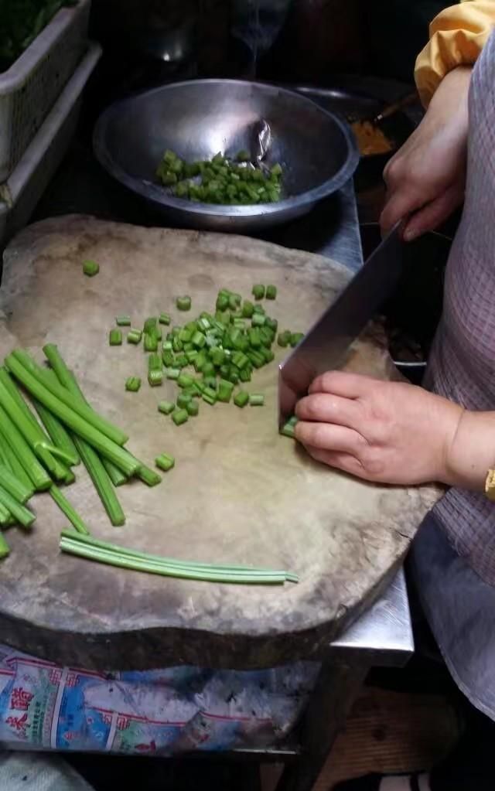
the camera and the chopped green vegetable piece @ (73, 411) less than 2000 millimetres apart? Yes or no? Yes.
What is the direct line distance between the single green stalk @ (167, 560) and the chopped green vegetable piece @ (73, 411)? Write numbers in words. One hundred sixty-four millimetres.
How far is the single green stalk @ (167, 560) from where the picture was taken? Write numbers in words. Eight hundred fifty-six millimetres.
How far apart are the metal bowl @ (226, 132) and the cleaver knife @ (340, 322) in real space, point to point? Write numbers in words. Four hundred fifty-six millimetres.
